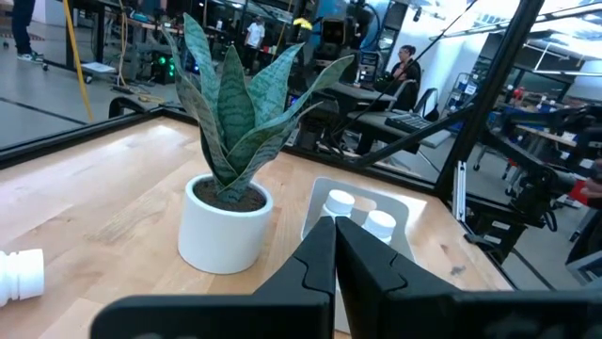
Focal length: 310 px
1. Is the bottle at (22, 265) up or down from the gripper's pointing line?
down
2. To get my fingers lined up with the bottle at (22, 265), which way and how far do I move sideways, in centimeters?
left 22.1 cm
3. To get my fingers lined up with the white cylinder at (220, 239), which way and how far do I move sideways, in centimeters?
left 9.4 cm
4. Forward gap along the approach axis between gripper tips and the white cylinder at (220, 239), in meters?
roughly 0.166 m
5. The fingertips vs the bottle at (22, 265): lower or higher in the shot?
higher
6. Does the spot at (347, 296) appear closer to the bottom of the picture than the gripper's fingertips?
yes
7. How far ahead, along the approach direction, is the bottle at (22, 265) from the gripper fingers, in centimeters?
roughly 9.1 cm
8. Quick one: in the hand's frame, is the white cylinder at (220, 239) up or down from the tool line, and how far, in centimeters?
down 11.1 cm
